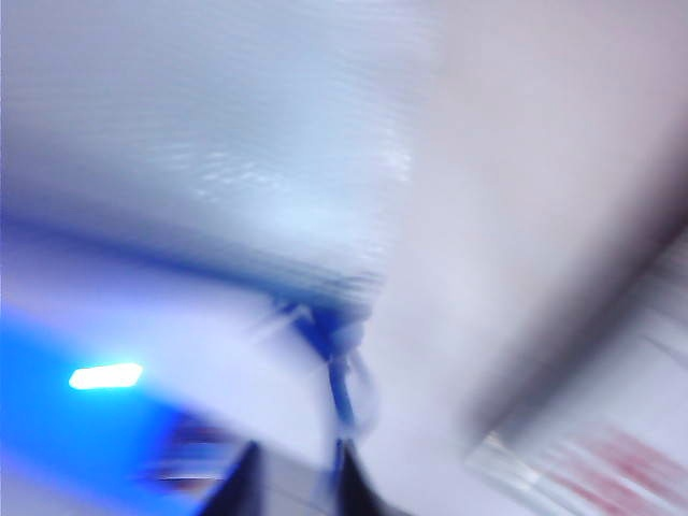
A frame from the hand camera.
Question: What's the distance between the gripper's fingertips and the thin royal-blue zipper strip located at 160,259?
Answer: 11.8 cm

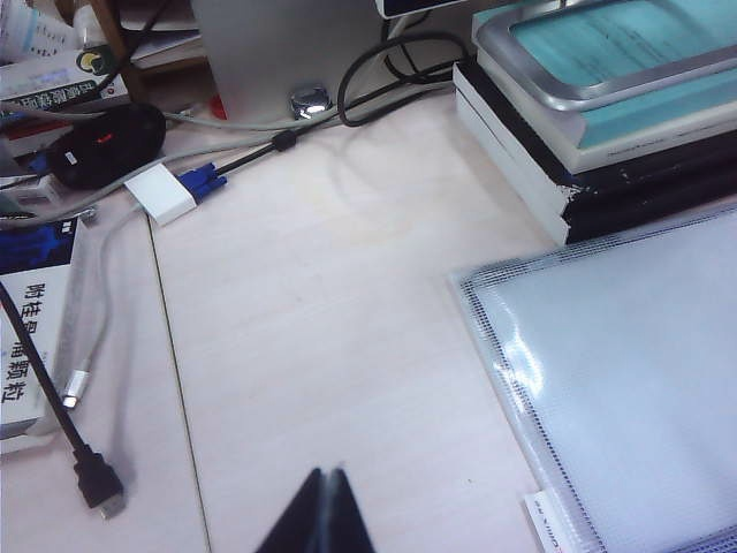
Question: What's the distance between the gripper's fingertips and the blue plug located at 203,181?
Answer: 43.6 cm

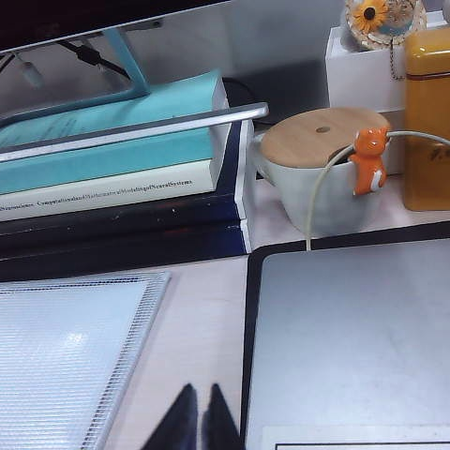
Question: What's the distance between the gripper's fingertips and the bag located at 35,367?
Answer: 25.1 cm

